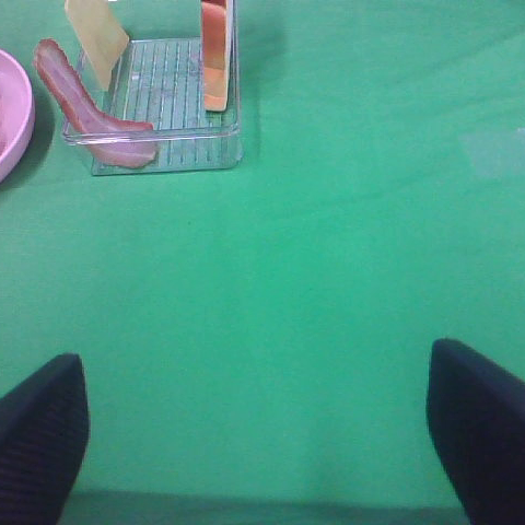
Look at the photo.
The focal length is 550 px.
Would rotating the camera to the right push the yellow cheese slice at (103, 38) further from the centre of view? yes
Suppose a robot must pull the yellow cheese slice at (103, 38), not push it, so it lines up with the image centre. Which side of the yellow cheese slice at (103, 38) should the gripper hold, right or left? right
